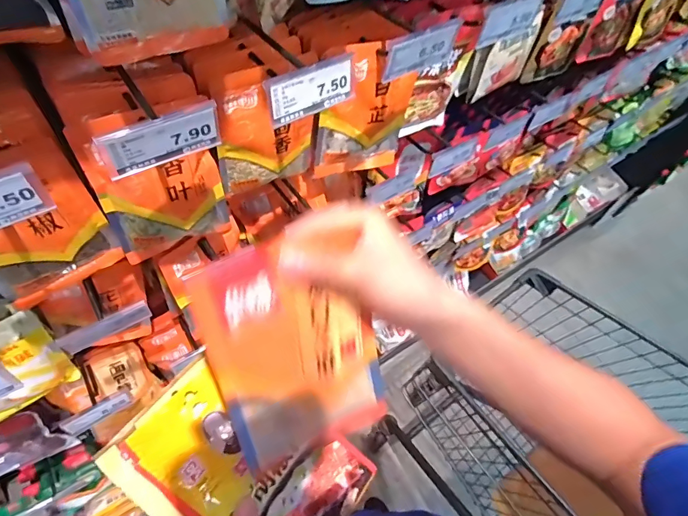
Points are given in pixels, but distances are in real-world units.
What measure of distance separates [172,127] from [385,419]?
1.245m

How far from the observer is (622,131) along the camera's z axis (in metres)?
1.468

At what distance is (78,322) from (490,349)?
58.6cm

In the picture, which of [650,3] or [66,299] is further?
[650,3]

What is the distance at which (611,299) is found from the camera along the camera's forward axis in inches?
81.29

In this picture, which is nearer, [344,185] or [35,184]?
[35,184]

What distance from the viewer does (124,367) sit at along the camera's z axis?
0.718 metres

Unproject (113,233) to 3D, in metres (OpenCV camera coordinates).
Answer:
(-0.278, -0.030, 0.472)

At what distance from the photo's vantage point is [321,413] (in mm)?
327

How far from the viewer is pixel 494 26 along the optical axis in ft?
1.652

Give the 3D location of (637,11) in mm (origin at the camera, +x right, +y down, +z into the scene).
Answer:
(549, -465, 825)

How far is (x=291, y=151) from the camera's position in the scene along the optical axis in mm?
549

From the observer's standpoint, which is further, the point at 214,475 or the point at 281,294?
the point at 214,475

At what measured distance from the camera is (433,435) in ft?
3.373

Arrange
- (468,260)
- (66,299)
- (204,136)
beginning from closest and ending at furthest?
(204,136)
(66,299)
(468,260)

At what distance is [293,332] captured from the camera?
295 mm

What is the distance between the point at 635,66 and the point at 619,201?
1.135m

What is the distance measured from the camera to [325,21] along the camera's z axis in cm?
54.0

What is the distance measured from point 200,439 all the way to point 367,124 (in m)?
0.446

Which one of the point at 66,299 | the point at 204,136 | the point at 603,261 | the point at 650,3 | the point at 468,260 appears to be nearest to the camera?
the point at 204,136

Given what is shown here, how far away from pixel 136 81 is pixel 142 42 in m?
0.078

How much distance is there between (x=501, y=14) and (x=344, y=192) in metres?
0.358

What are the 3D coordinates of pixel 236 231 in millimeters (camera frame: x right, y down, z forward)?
(-174, -43, 641)
